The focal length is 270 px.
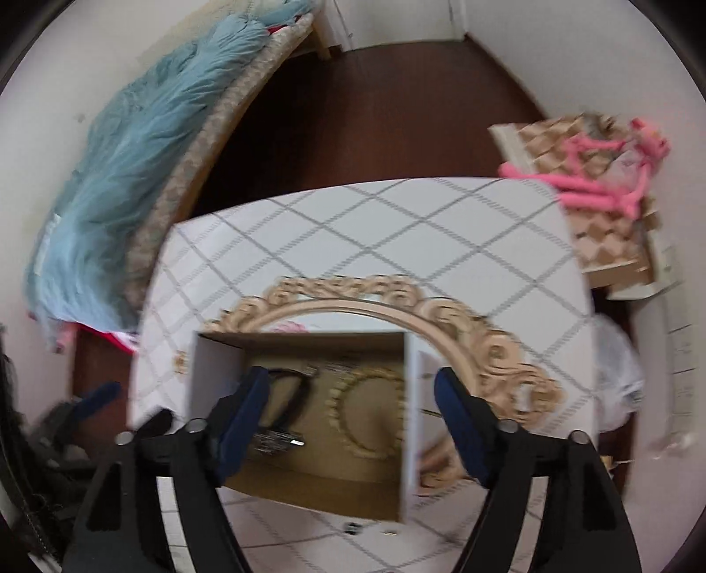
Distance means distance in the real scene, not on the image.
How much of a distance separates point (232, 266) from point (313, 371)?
0.17 m

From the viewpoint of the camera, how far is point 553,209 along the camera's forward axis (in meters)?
0.22

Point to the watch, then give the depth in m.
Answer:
(287,397), 0.232 m

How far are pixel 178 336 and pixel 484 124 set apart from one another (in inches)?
48.09

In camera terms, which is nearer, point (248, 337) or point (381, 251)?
point (248, 337)

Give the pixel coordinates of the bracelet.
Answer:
(366, 410)

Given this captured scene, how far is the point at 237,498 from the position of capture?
0.21 m

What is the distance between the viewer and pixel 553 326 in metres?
0.19

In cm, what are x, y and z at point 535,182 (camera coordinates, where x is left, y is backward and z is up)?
(-21.1, -23.7, 13.4)

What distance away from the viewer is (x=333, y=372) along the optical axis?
0.749ft

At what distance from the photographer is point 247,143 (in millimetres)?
1193

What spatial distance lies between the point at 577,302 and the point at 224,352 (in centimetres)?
33.4

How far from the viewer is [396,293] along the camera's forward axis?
0.24 meters

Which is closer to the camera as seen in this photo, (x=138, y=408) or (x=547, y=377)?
(x=547, y=377)

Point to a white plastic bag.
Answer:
[618,375]

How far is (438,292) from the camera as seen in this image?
230 mm

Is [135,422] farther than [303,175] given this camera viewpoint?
No

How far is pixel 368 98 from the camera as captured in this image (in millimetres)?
1080

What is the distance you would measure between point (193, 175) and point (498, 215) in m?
0.63

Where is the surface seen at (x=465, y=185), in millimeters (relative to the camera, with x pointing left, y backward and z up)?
(-123, -258, 124)
